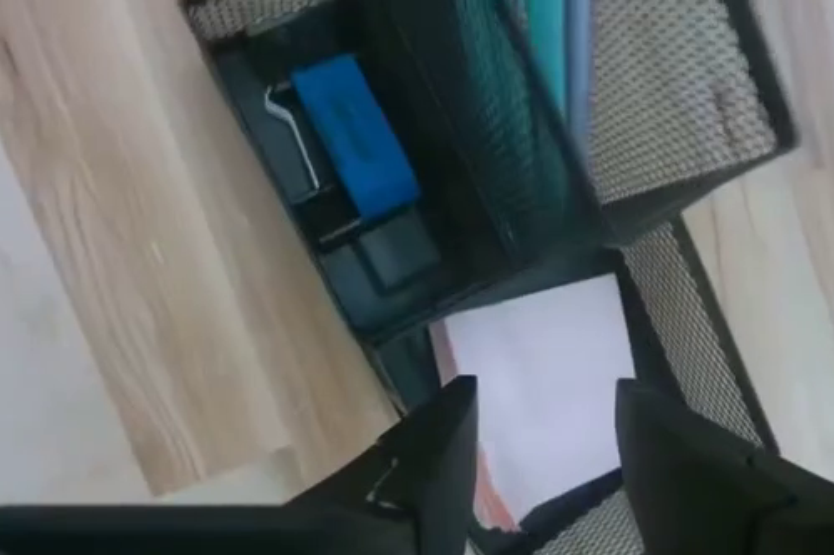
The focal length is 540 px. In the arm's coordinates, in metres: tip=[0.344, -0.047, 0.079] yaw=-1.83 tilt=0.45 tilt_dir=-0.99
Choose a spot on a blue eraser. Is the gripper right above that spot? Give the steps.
Blue eraser: pixel (348, 134)
Where the gripper would land: (450, 349)
Offset right in the picture ≈ -0.036 m
Offset up in the picture ≈ 0.069 m
Picture right, in the arm's axes = (cos(yaw), sin(yaw)) = (cos(-1.83), sin(-1.83)) = (-0.256, -0.967)
Picture up, in the arm's axes = (-sin(yaw), cos(yaw)) = (0.967, -0.256)
Move = offset right × picture right + offset up × picture up = -0.036 × (-0.256, -0.967) + 0.069 × (0.967, -0.256) = (0.076, 0.017) m
Goal = tip + move = (0.344, -0.047) + (0.076, 0.017) = (0.420, -0.030) m
Length of the move = √(0.076² + 0.017²) = 0.078 m
Lined up (within 0.02 m)? 0.078 ≥ 0.02, so no
